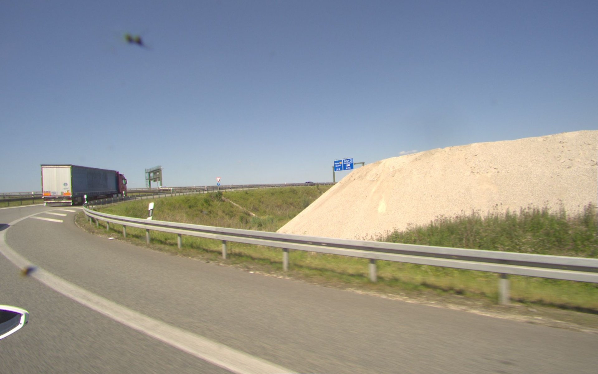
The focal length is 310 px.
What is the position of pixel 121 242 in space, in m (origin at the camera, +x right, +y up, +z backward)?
(-6.12, -1.65, -10.54)

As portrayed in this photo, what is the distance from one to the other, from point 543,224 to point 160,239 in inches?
586

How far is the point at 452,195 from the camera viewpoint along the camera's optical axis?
27437 mm

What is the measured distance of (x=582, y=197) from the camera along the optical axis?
22.1 m

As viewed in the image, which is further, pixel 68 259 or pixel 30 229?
pixel 30 229

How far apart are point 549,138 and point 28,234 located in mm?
38706

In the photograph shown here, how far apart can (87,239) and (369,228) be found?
22.9 metres

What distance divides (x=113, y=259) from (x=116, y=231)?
635 cm

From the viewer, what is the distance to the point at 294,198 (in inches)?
3128

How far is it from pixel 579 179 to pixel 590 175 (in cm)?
83

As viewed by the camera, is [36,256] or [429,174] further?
[429,174]

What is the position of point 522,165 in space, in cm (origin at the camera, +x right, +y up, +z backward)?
(2000, 229, -2740)

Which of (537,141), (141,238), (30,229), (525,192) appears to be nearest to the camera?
(141,238)

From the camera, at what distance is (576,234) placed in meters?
11.6

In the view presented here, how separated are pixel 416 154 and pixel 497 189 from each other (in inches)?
438

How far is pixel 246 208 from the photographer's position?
6341 cm

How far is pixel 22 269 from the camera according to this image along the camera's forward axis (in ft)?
21.2

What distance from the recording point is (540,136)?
1162 inches

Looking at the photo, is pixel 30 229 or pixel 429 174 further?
pixel 429 174

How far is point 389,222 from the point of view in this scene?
28.4 meters

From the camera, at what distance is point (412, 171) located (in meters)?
33.2

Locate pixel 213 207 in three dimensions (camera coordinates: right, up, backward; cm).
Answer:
(-1534, -247, -5439)

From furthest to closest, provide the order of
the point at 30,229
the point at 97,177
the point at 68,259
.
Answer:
the point at 97,177 > the point at 30,229 > the point at 68,259
